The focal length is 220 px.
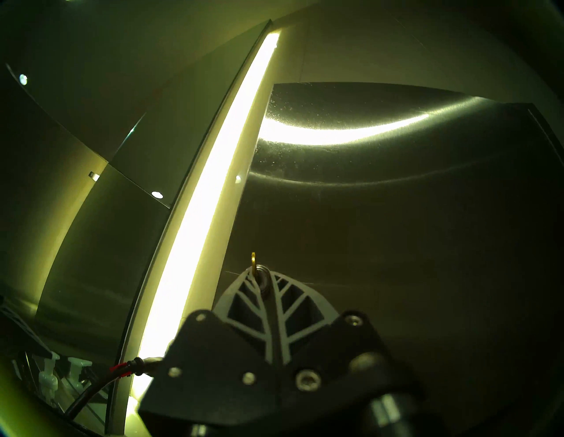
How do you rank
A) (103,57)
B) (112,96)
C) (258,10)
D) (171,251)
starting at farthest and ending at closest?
(112,96)
(103,57)
(258,10)
(171,251)

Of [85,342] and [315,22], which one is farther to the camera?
[315,22]

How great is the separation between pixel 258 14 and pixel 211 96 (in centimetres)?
95.8

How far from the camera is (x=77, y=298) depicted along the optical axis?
460 millimetres

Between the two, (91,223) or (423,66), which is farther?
(91,223)

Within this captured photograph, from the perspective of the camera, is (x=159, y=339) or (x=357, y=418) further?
(x=159, y=339)

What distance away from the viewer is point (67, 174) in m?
0.751

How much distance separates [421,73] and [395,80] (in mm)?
53

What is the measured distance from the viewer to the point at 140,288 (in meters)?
0.280

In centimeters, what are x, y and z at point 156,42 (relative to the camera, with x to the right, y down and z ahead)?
(-79.3, -113.5, 116.2)

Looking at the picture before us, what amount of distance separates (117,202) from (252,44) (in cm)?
72.8

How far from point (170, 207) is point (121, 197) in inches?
14.03

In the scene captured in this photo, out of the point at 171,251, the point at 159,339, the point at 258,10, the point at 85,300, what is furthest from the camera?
the point at 258,10

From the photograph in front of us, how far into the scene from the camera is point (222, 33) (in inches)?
45.54

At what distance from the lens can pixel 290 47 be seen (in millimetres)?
705

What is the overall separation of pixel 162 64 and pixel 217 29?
468mm

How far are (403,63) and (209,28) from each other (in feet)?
4.251

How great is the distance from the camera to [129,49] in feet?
3.853

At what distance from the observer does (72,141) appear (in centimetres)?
75.9

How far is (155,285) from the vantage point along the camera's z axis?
0.993ft

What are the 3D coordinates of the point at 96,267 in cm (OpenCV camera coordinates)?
(-46.7, 13.1, 48.4)

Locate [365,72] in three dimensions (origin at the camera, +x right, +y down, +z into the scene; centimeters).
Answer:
(18.8, -31.4, 42.5)

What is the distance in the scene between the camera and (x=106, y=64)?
122.8 cm
